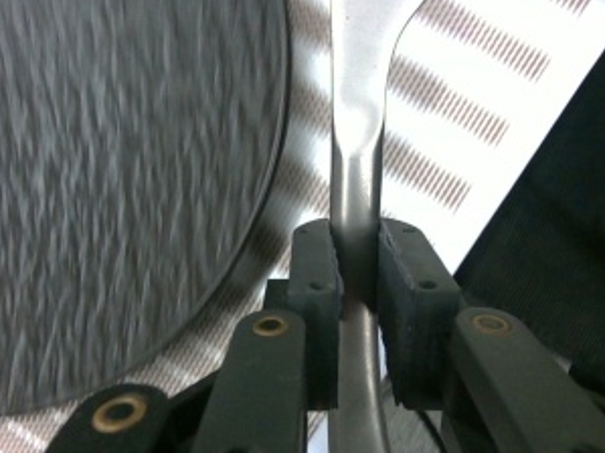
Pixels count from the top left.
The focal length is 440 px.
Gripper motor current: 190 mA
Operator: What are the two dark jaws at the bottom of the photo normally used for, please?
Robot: They are normally used for gripping and holding objects.
Operator: Tell me how far into the scene the point at <92, 302> sits, measured from the camera.
Robot: 13.8 cm
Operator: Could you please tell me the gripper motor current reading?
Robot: The gripper motor current is 190 mA.
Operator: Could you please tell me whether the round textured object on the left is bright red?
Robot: No, it is dark grey.
Operator: Which of these is closer to the viewer: the point at <233, 69> or the spot near <359, 104>?
Robot: the spot near <359, 104>
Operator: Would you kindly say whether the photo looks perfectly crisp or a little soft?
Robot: The photo looks a little soft, without much fine sharp detail.
